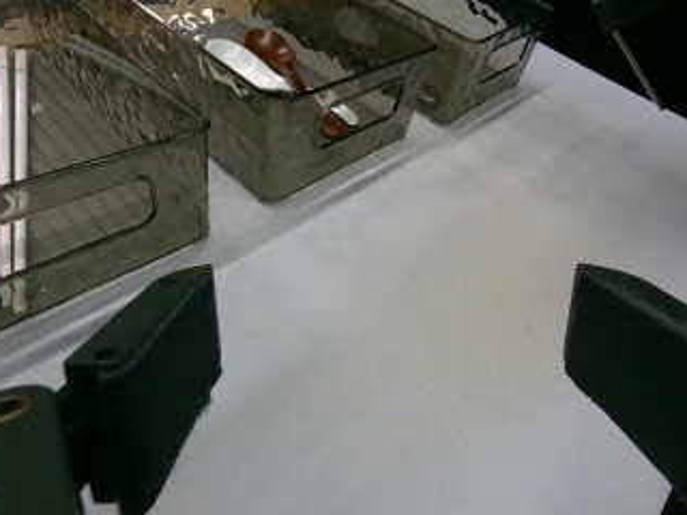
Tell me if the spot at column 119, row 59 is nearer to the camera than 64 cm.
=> Yep.
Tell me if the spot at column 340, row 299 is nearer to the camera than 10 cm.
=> Nope.
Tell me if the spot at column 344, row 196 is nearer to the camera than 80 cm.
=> Yep.
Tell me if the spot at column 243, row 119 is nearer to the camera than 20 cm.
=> Nope.
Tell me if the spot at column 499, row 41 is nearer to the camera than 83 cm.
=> Yep.
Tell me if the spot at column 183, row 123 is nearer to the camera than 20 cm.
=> Nope.
